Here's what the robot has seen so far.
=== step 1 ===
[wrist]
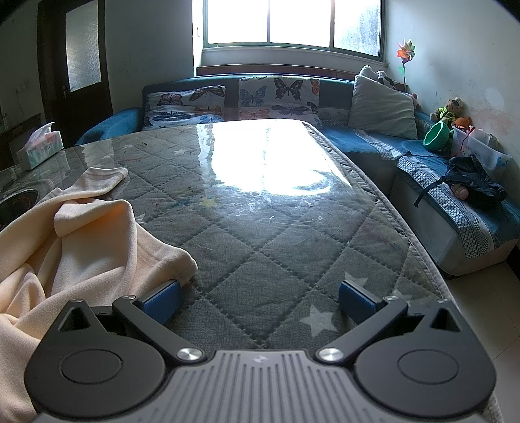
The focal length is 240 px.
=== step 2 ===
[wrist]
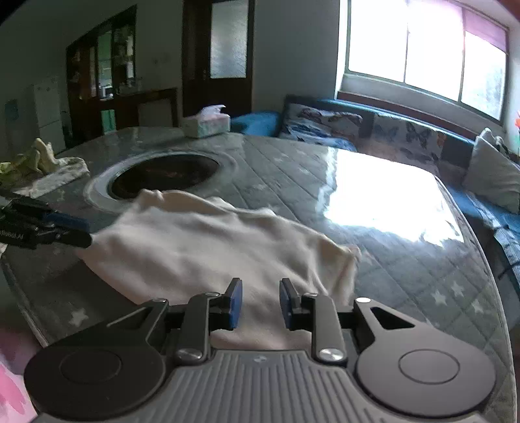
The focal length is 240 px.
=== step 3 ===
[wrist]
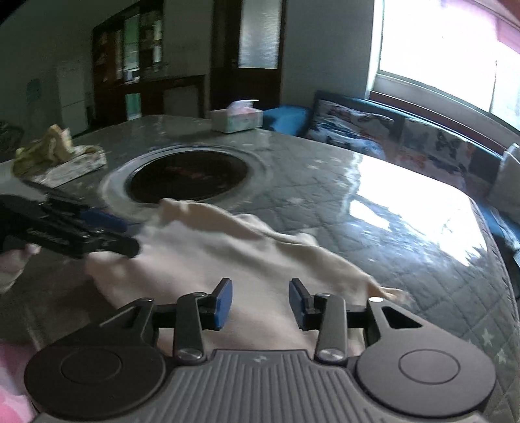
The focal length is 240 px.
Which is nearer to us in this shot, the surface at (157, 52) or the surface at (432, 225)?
the surface at (432, 225)

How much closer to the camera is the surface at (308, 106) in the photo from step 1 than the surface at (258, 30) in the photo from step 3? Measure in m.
0.42m

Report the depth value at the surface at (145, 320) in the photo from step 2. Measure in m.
0.07m

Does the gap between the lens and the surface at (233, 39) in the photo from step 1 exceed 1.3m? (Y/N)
Y

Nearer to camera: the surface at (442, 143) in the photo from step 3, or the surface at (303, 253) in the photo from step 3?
the surface at (303, 253) in the photo from step 3

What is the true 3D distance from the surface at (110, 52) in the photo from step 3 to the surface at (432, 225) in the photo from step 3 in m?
4.80m

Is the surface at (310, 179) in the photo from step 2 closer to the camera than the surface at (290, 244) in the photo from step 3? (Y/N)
N

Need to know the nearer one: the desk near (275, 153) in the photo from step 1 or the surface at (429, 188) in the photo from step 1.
the desk near (275, 153) in the photo from step 1

